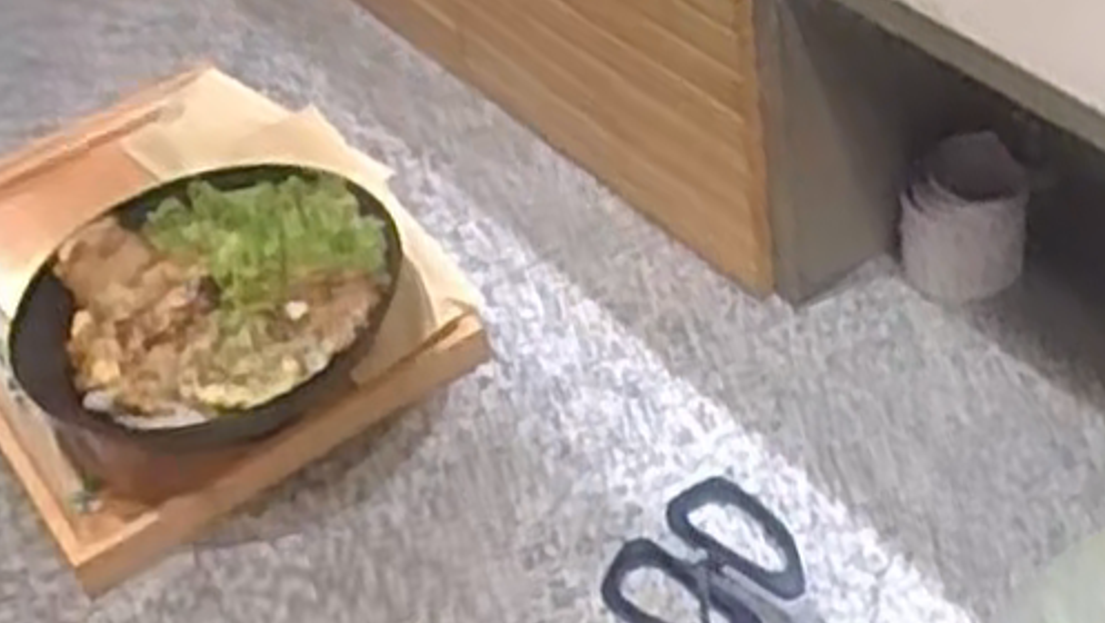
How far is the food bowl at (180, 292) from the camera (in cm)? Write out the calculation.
Opposite edges: (11, 316), (386, 313)
Actual size ≈ 19.1 cm
Size in pixels = √((386 - 11)² + (316 - 313)²) = 375 px
Focal length ≈ 1610 px
Depth = focal length · actual size / size in pixels = 1610 · 19.1 / 375 = 82.0 cm
